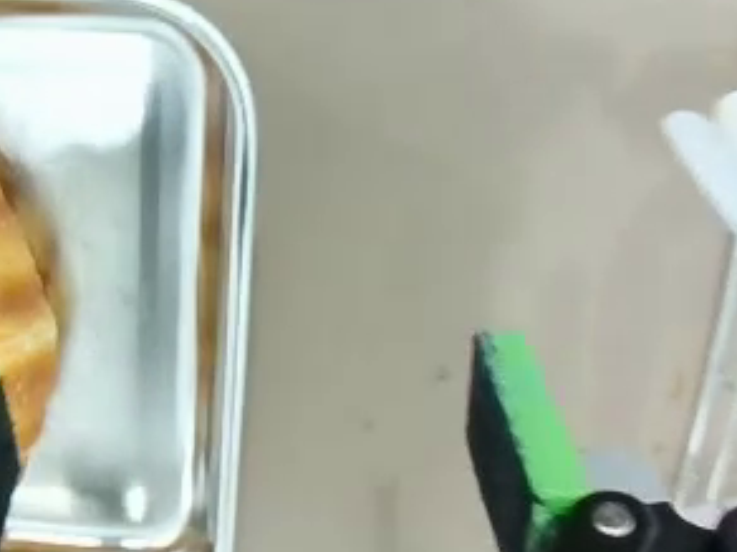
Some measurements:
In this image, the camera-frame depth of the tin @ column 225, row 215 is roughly 0.24 meters.
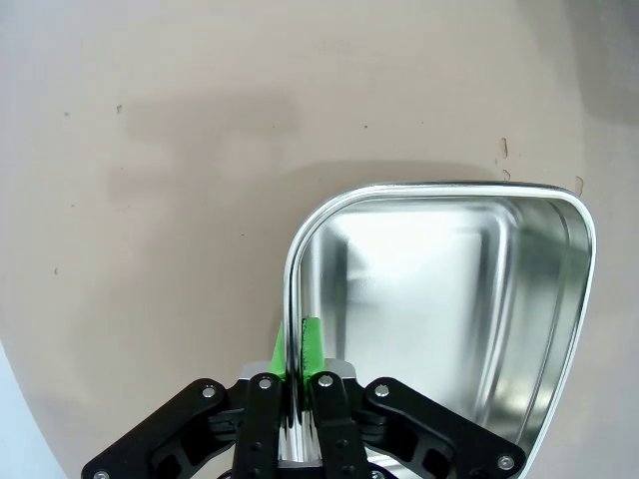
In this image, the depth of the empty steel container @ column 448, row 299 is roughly 0.18 meters.
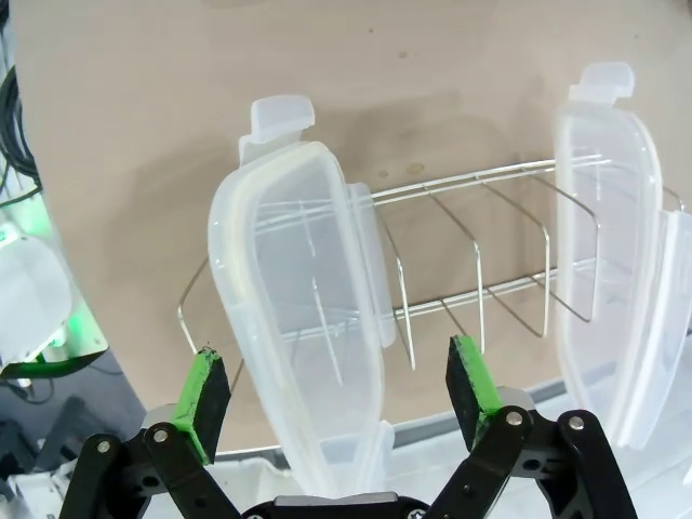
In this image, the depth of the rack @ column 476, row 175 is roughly 0.26 meters.
